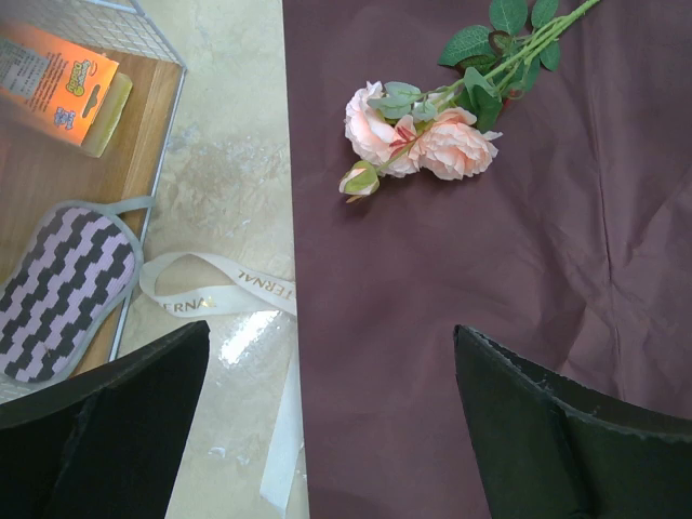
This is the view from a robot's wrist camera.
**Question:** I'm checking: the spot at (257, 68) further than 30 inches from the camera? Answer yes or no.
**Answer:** No.

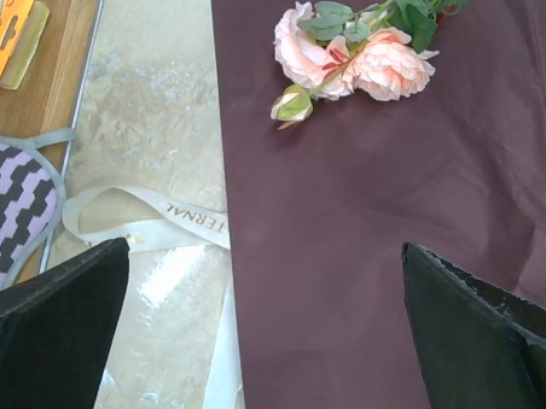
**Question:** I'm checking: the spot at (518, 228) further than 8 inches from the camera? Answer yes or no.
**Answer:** Yes.

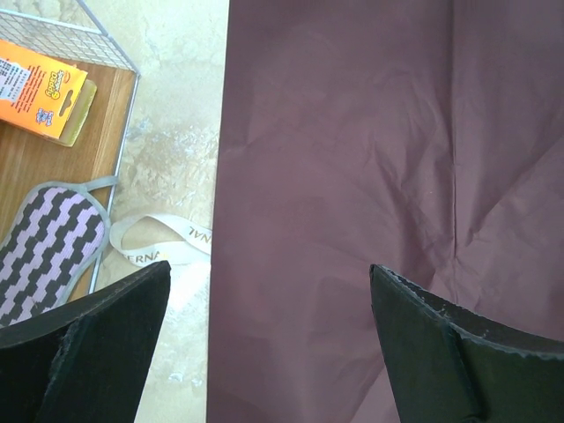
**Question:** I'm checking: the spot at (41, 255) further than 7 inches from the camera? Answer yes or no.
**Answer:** Yes.

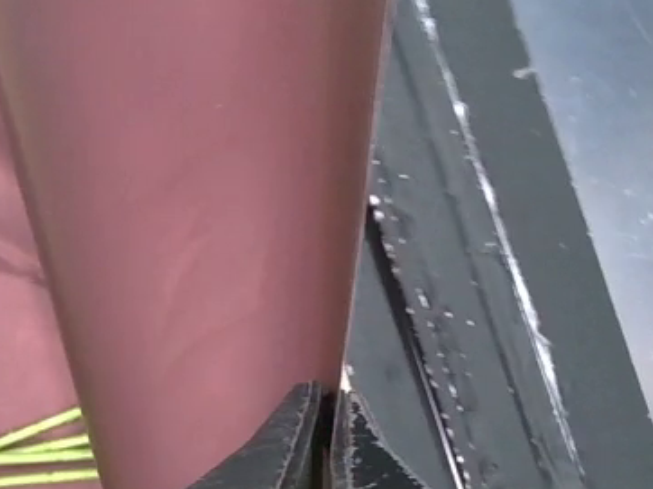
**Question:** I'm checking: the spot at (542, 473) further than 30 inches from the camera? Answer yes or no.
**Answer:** No.

